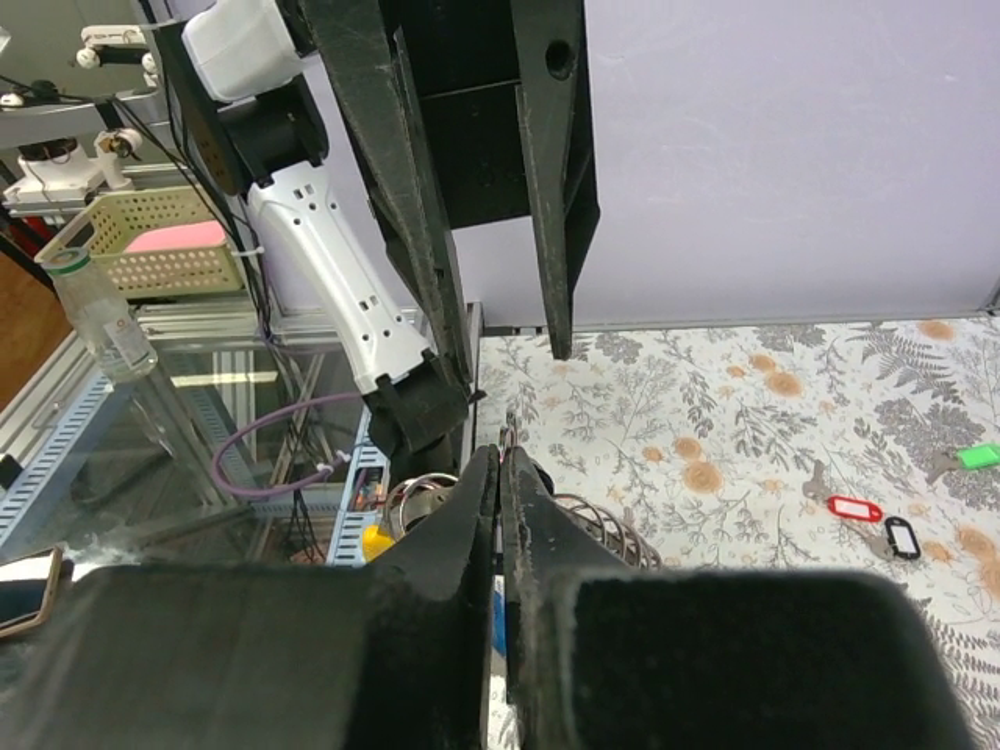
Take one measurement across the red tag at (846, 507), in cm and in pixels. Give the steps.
True size ≈ 5.0 cm
Edge pixels: (826, 503), (881, 514)
Size in the image = √((881 - 826)² + (514 - 503)²) = 56 px
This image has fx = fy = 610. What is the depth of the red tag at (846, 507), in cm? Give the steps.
Distance = focal length × true size / size in the image = 610 × 5.0 / 56 = 54.5 cm
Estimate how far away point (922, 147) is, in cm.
70.3
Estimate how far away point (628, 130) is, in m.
0.698
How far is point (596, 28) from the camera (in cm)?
62.9
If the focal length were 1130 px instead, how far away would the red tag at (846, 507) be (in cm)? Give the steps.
Distance = focal length × true size / size in the image = 1130 × 5.0 / 56 = 100.9 cm
